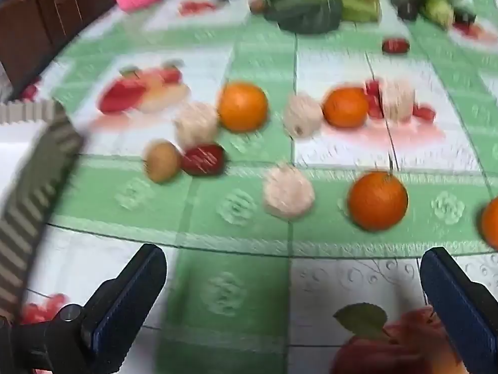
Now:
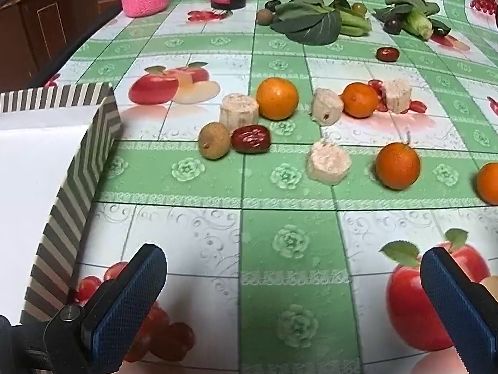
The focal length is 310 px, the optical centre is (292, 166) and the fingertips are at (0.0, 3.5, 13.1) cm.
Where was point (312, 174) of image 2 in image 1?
[267, 208]
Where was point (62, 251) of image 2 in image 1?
[1, 283]
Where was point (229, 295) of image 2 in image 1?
[146, 349]
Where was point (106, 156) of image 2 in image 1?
[57, 176]
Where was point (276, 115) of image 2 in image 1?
[241, 127]
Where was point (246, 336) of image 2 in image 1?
out of view
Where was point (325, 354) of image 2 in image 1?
out of view
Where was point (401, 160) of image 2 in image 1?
[380, 194]
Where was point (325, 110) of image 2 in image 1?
[296, 122]
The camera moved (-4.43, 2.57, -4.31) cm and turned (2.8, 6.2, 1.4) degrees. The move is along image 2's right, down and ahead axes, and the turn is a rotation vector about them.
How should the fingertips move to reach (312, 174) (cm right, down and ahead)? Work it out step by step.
In image 1: (267, 208)
Lens distortion: small
Without the rotation = (267, 208) rotated by (-2.8, -6.2, -1.4) degrees = (234, 225)
Parallax in x = 234 - 312 = -78 px
Pixels from centre = 234 - 292 = -58 px
Depth = (focal length · move right - pixels from centre · move ahead) / parallax = (310 · (-4.43) - (-58) · (-4.31)) / (-78) = (-1373.3 - 249.98) / (-78) = -1623.28 / (-78) = 20.8 cm
Right of the camera = (x - centre x) · depth / focal length = (312 - 292) · 20.8 / 310 = 1.3 cm
Down from the camera = (y - centre y) · depth / focal length = (174 - 166) · 20.8 / 310 = 0.5 cm
Offset = (right, down, depth) - fingertips = (1.3, 0.5, 20.8) - (0.0, 3.5, 13.1) = (1.3, -3.0, 7.7) cm
If I closed now, would that point be between the fingertips? no
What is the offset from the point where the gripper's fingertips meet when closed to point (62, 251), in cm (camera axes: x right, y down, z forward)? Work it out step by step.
In image 1: (1, 283)
Lens distortion: too large to triangulate
Estimated depth ≈ 12.2 cm
Right of the camera ≈ -11.8 cm
Down from the camera ≈ 4.4 cm
Offset = (right, down, depth) - fingertips = (-11.8, 4.4, 12.2) - (0.0, 3.5, 13.1) = (-11.8, 0.9, -0.9) cm
If I closed now, would that point be between the fingertips? no
